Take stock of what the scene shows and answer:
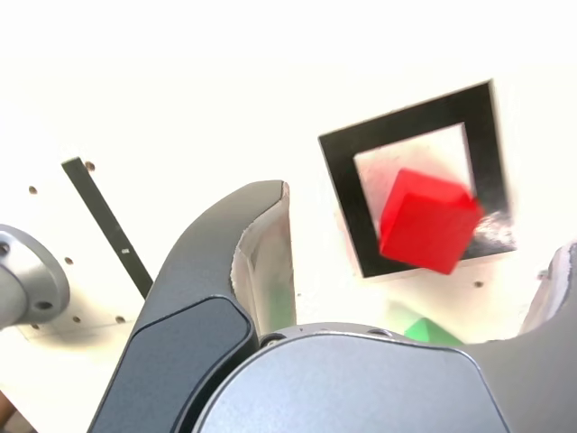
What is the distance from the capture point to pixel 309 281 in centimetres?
26.4

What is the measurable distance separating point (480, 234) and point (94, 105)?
10.60 inches

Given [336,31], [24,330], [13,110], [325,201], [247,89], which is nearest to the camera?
[336,31]

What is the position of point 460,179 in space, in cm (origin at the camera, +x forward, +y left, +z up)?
(20.9, -10.4, 2.3)

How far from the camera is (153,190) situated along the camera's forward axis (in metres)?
0.257

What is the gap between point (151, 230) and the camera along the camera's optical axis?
0.274m

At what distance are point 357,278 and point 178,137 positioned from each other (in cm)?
15.9

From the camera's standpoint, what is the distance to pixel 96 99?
23.6cm

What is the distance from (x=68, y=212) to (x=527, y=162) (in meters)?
0.326

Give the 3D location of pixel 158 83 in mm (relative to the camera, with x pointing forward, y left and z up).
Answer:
(222, 81, 85)

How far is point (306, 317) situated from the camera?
0.279 metres

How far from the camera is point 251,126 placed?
22.2 centimetres

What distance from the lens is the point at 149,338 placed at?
68 millimetres

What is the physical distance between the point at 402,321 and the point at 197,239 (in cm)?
21.8

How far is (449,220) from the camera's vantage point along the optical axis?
0.589ft

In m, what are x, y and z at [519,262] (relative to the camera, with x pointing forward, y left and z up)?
(0.224, -0.150, -0.029)

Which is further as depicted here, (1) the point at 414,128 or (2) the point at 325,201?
(2) the point at 325,201

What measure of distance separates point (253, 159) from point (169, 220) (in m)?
0.086

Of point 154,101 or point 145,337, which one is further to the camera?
point 154,101

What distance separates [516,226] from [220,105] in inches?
7.79

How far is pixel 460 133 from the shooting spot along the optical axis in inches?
7.81

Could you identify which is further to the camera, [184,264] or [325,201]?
[325,201]

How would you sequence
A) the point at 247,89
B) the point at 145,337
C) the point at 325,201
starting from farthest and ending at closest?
1. the point at 325,201
2. the point at 247,89
3. the point at 145,337
